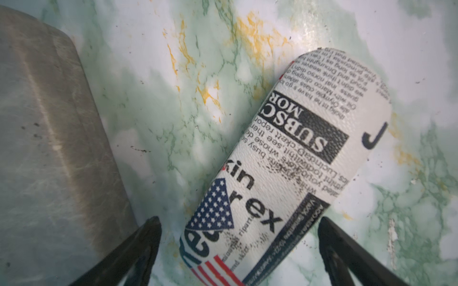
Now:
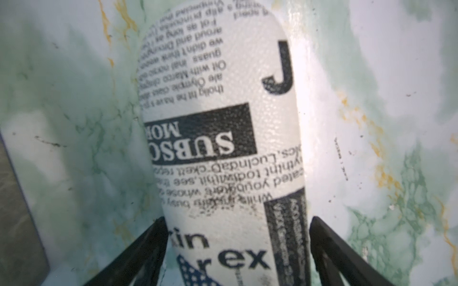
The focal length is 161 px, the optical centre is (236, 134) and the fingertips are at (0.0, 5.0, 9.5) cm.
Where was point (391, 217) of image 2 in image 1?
[414, 190]
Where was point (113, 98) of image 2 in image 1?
[180, 113]
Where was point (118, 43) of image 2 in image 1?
[182, 74]
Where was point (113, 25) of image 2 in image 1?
[178, 62]
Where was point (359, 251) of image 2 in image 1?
[386, 223]
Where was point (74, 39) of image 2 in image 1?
[153, 76]
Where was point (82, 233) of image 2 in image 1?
[162, 214]
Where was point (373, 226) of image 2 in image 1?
[397, 200]
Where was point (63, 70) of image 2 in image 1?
[147, 98]
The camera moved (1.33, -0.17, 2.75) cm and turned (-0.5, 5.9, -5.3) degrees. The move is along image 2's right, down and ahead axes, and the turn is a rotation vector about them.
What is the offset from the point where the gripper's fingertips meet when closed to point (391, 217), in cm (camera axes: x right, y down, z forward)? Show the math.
Same point in image 1: (414, 190)
Lens distortion: small, but non-square pixels can throw off triangulation
Depth by eye ≈ 10.9 cm
Right of the camera ≈ 10.5 cm
Down from the camera ≈ 5.3 cm
Offset = (right, down, depth) - fingertips = (10.5, 5.3, 10.9) - (0.0, 5.0, 9.5) = (10.5, 0.3, 1.4) cm
Between the fingers? no
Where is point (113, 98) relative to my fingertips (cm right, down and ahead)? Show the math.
Same point in image 1: (180, 113)
Lens distortion: small
Without the rotation = (180, 113) rotated by (0.5, -5.9, 5.3) degrees = (163, 105)
Shift in x = 163 - 113 = 50 px
Pixels from centre = 163 - 236 = -73 px
Depth = (focal length × move right - pixels from centre × move ahead) / shift = (161 × 1.33 - (-73) × 2.75) / 50 = (214.13 - (-200.75)) / 50 = 414.88 / 50 = 8.3 cm
Right of the camera = (x - centre x) × depth / focal length = (113 - 236) × 8.3 / 161 = -6.3 cm
Down from the camera = (y - centre y) × depth / focal length = (98 - 134) × 8.3 / 161 = -1.9 cm
Offset = (right, down, depth) - fingertips = (-6.3, -1.9, 8.3) - (0.0, 5.0, 9.5) = (-6.3, -6.9, -1.2) cm
Between the fingers? no
